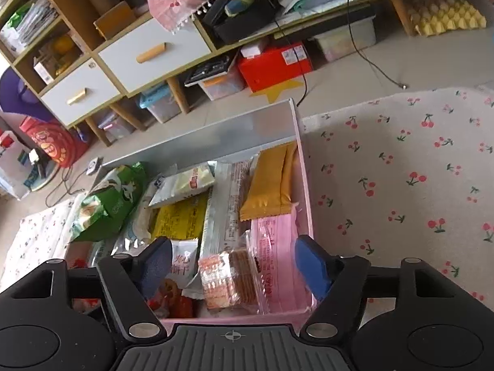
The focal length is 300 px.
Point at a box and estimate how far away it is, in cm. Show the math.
Pixel: (277, 65)
Edge pixels: (243, 77), (307, 54)
Size in the image = √((307 - 243)² + (77 - 54)²) = 68 px
Physical size ≈ 22.2 cm
Distance = focal length · physical size / size in the image = 300 · 22.2 / 68 = 97.9 cm
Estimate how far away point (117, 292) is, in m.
0.070
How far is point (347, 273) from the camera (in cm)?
8.0
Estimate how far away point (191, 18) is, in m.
0.834
